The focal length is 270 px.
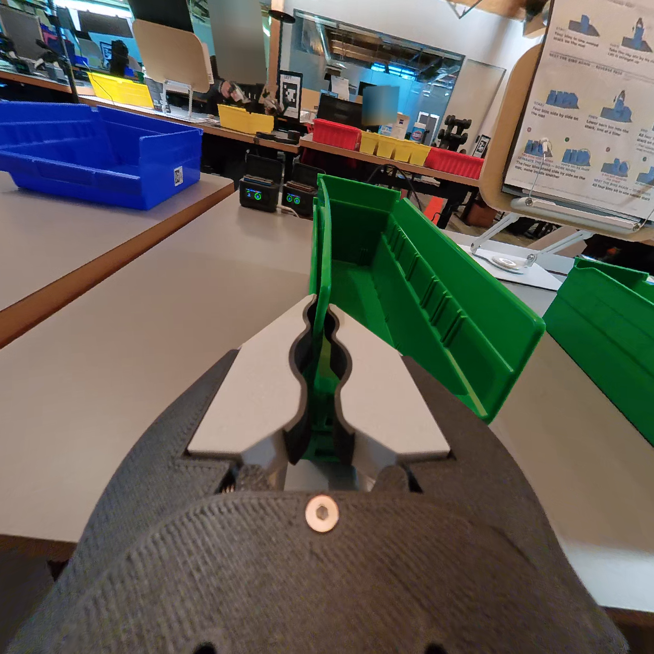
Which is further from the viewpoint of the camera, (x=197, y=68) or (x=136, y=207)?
(x=197, y=68)

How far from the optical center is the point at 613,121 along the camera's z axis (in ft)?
1.402

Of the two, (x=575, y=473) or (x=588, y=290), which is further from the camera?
(x=588, y=290)

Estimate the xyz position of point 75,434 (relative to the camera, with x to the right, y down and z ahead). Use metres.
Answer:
(-0.158, 0.067, 0.172)

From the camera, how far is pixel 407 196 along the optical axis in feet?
10.030

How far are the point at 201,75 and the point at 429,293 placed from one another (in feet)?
6.424

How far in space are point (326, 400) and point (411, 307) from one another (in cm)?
13.5

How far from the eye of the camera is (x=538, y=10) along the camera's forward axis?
498.7 centimetres

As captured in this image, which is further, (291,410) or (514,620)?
(291,410)

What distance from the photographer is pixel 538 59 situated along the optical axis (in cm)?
41.4

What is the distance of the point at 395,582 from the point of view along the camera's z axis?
0.139ft

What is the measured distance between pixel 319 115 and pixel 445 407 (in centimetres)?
285.2

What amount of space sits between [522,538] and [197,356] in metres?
0.242

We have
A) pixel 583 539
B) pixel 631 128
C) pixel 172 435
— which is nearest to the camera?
pixel 172 435

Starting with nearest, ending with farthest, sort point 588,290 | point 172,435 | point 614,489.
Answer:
1. point 172,435
2. point 614,489
3. point 588,290

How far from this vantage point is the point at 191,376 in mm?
223

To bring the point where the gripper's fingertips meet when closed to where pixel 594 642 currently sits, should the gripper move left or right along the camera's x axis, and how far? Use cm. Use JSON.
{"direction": "right", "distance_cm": 3.8}

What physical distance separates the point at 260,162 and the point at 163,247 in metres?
0.318

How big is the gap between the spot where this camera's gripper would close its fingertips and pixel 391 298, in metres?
0.144

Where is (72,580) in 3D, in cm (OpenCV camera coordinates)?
(-4.2, 4.2, 4.5)

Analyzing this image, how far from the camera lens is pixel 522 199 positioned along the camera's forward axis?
0.444 metres

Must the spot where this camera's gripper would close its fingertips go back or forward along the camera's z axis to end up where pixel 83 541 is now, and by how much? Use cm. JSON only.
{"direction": "back", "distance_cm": 10.2}

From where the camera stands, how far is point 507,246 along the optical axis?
2.457ft

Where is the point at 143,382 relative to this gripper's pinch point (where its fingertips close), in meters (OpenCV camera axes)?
(-0.140, 0.057, 0.057)

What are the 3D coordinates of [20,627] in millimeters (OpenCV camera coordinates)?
(-385, 377, 345)

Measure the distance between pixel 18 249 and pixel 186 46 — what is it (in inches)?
68.39

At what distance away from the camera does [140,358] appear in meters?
0.226
